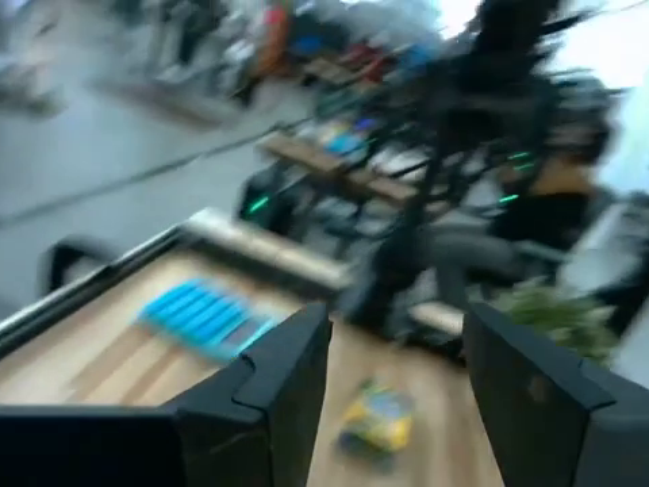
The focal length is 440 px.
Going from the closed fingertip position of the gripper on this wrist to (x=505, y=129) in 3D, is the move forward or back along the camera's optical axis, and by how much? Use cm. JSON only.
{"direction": "forward", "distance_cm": 24.4}

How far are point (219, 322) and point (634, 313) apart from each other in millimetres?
612

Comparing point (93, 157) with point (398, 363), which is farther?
point (93, 157)

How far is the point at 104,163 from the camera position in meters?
3.221

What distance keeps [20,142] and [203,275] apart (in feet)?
10.104

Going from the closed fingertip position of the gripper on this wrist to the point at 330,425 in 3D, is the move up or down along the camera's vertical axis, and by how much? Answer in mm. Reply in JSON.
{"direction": "down", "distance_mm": 199}

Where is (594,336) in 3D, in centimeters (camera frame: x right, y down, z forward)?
(34.3, 11.8, 52.4)

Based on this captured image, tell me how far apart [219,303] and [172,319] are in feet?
0.247

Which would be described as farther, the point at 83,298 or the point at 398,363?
the point at 398,363

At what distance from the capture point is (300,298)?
0.757 meters

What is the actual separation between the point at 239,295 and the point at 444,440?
0.375 m

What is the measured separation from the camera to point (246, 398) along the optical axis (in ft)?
0.201

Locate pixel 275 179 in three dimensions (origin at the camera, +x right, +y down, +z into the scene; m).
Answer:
(-0.213, -0.283, 1.965)

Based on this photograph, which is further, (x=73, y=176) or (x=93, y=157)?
(x=93, y=157)

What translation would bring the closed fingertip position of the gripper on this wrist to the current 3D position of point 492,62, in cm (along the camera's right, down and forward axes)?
(14.0, -19.2, 29.6)

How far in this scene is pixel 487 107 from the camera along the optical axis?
0.360 metres

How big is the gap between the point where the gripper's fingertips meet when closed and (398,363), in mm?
606

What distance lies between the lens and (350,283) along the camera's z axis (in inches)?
32.27

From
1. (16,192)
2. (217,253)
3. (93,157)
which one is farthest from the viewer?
(93,157)

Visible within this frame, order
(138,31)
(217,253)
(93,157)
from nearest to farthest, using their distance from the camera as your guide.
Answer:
(217,253), (93,157), (138,31)

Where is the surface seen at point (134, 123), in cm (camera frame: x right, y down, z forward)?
(-175.5, -111.2, 423.5)

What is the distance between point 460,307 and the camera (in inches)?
27.26

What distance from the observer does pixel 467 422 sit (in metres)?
0.600

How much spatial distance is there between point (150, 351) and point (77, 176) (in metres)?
2.792

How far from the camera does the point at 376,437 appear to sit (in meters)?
0.499

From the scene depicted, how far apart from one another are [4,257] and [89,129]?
2035 mm

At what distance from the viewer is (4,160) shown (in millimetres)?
2800
